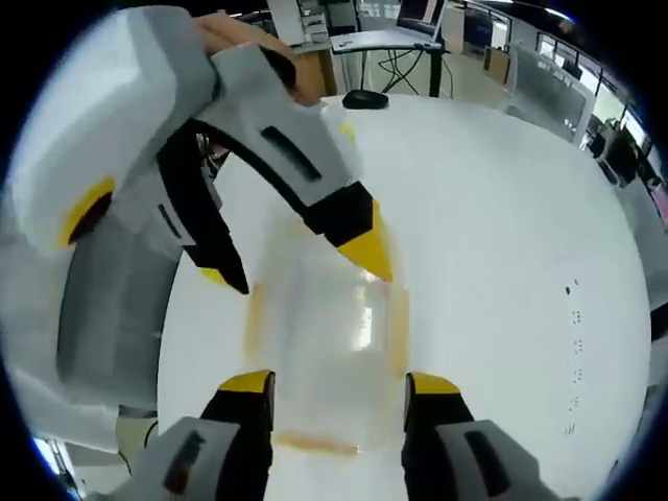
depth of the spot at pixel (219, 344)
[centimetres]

The camera is 22.8 centimetres from the spot at pixel (219, 344).

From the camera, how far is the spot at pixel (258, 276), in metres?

It's roughly 0.256 metres from the lens.

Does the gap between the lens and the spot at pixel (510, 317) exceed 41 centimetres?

No.

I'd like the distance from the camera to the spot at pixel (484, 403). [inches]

Looks like 6.2 inches.

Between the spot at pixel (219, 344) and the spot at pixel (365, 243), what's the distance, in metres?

About 0.226 metres, straight-line.

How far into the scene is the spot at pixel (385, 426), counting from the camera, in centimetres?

Approximately 16.9 centimetres.

